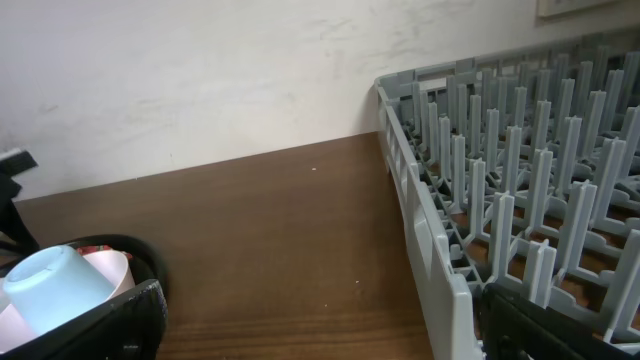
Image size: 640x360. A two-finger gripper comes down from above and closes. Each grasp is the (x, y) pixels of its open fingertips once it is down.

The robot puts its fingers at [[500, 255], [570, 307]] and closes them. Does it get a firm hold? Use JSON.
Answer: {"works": true}

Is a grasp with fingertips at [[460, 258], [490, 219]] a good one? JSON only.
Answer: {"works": false, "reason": "misses"}

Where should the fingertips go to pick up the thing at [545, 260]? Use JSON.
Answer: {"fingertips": [[490, 268], [594, 288]]}

